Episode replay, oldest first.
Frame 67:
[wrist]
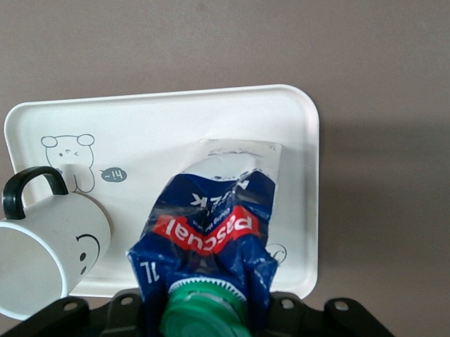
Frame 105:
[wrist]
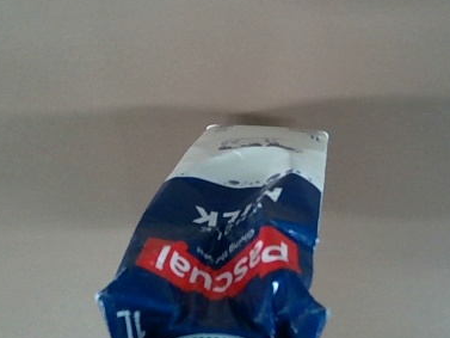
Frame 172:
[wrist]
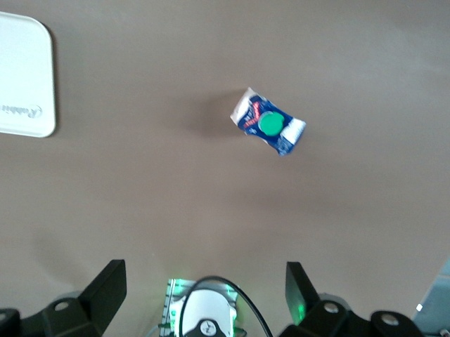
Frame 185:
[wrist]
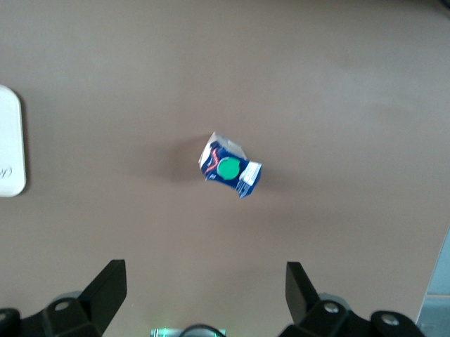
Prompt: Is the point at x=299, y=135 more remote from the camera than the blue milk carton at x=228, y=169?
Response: yes

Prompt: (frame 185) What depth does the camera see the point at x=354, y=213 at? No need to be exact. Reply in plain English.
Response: Looks like 0.69 m.

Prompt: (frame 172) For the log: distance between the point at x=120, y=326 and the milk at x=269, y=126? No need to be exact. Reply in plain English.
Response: About 0.71 m apart.

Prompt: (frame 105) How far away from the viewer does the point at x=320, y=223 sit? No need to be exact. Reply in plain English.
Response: Approximately 0.36 m.

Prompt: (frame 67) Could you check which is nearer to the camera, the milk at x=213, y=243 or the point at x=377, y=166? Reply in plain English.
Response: Looks like the milk at x=213, y=243.

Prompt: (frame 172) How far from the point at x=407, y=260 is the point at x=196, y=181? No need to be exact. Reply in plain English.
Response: approx 0.63 m

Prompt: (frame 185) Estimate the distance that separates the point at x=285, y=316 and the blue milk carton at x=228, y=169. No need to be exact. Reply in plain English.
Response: About 0.52 m.

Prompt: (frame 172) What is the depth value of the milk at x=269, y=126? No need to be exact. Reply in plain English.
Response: Its depth is about 0.40 m.

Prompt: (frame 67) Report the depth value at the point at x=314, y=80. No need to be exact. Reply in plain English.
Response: Depth: 0.26 m.

